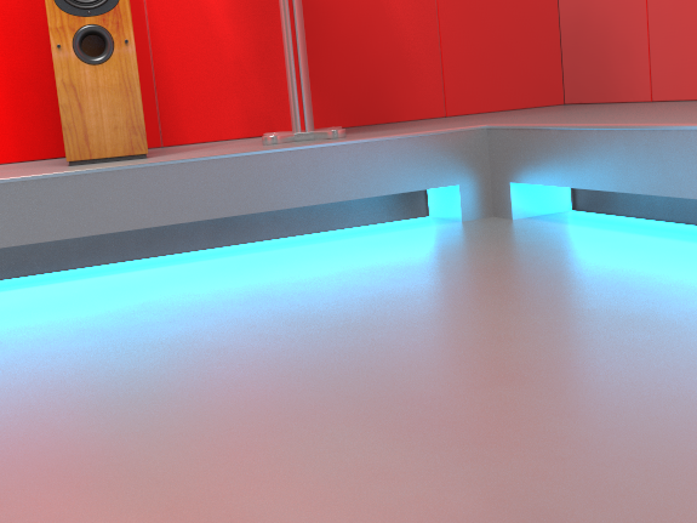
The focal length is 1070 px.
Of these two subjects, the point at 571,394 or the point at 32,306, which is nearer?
the point at 571,394

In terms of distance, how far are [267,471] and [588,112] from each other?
2277mm

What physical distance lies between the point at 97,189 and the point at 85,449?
1.33 meters

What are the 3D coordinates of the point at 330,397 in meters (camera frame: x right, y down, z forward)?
(-0.02, 0.17, 1.39)

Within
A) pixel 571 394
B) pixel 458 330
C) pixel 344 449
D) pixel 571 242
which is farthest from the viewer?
pixel 571 242

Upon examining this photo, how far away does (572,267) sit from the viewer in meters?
2.10

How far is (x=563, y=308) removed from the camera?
69.1 inches

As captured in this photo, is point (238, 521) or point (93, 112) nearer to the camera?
point (238, 521)

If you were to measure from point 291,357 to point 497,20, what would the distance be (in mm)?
2455

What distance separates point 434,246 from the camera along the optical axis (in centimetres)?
252

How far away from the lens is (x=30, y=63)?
3183 millimetres

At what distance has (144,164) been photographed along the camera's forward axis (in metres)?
2.55

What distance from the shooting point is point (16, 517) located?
1.09 meters

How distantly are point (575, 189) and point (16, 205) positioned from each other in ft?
4.72

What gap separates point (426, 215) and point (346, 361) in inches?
61.7

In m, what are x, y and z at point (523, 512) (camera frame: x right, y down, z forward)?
(0.16, 0.23, 0.97)

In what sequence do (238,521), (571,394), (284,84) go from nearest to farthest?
(238,521)
(571,394)
(284,84)

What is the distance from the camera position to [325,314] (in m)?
1.89

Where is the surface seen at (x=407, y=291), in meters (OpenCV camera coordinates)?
(0.11, 0.06, 2.02)

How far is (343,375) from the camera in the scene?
1.48 metres

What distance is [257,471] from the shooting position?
3.76ft

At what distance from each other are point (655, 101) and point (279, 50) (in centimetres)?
123

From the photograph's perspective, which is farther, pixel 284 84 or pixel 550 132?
pixel 284 84
